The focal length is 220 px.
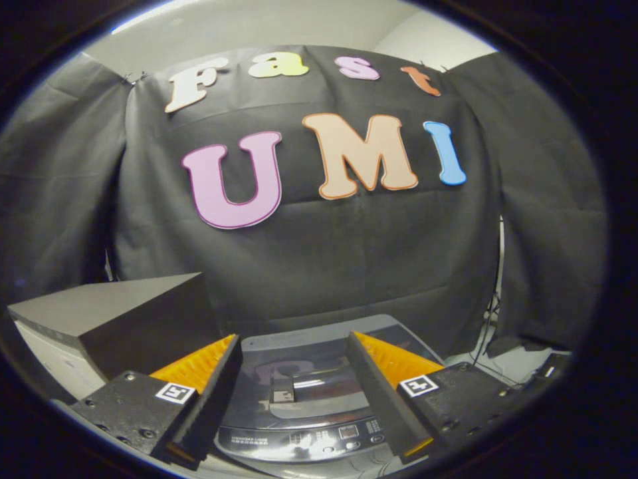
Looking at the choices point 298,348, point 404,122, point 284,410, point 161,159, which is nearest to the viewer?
point 284,410

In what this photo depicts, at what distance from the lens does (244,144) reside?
0.52 metres

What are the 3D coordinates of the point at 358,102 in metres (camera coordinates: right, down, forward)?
(0.143, -0.509, 0.568)

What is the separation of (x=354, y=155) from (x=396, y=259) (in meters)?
0.38

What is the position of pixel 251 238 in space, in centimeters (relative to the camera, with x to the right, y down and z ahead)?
(-18.2, -0.4, 57.0)

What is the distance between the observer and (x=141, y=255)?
1.710 ft

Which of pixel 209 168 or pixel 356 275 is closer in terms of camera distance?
pixel 209 168

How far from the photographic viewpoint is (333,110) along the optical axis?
0.56 metres

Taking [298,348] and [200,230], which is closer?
[298,348]

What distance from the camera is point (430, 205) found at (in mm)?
651

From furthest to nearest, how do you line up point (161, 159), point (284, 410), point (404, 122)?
1. point (404, 122)
2. point (161, 159)
3. point (284, 410)

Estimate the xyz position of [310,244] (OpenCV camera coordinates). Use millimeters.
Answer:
(-24, 15, 595)

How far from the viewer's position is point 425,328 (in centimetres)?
69.8

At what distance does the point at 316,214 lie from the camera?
585mm

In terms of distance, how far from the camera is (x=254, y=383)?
29.5 cm

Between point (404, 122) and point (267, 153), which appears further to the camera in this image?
point (404, 122)

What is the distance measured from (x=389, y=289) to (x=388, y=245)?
0.16 m

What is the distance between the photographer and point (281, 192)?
0.56 metres

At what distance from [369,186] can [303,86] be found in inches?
17.43

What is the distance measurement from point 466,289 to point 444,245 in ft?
0.86

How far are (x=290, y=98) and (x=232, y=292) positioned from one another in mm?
703

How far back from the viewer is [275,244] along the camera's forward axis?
58.1 cm

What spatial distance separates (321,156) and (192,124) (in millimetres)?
428
